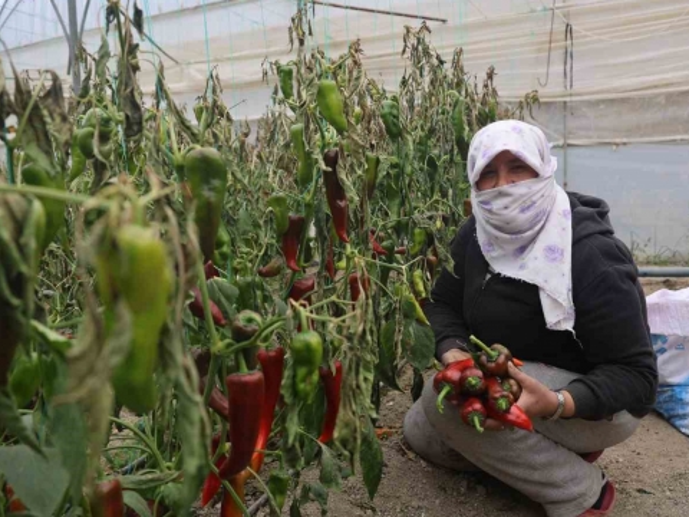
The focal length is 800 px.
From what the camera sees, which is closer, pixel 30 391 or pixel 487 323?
pixel 30 391

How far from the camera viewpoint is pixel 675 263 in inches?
216

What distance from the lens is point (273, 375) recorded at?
4.49ft

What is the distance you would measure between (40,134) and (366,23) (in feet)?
17.6

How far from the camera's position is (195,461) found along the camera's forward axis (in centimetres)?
71

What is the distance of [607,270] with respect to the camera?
1994 millimetres

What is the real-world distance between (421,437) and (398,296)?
25.2 inches

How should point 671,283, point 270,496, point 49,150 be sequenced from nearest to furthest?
point 49,150
point 270,496
point 671,283

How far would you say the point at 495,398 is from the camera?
184 cm

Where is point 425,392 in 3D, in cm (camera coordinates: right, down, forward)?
(22, 36, 217)

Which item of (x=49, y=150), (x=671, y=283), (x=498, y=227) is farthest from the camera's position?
(x=671, y=283)

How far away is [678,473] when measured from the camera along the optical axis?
239 centimetres

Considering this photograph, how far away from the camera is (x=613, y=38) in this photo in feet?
17.9

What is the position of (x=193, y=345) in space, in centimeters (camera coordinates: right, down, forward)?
(-33, 19, 174)

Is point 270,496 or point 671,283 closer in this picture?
point 270,496

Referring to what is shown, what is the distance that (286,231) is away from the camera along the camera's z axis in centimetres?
174

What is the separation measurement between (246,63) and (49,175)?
5.70m

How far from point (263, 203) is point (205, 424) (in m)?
1.53

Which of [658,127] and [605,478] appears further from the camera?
[658,127]

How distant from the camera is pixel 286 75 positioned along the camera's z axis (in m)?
1.93

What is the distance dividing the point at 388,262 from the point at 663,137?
389 cm

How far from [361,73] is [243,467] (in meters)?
1.10

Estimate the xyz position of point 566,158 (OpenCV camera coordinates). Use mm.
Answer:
(1611, -726, 5851)
